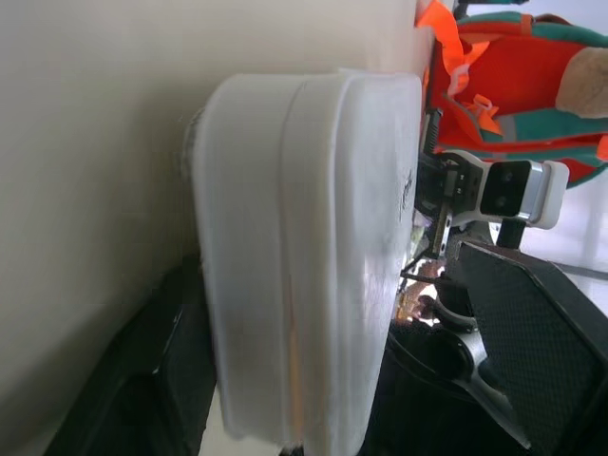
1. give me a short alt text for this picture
close-up of a white plastic container between dark gripper fingers, with colourful clutter behind.
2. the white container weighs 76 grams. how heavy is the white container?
76 grams
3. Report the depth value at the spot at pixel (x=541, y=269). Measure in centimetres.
About 7.3cm
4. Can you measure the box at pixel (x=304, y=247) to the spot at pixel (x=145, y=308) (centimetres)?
About 3.1cm
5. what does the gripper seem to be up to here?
it looks like it's picking up or setting down a white plastic container.
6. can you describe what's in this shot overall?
a white plastic container with rounded corners sits between two dark gripper fingers, next to a plain pale surface. over on the right there's some black and silver equipment, and above it something red and teal with bright orange strips. the whole view looks tilted on its side and a bit blurry.
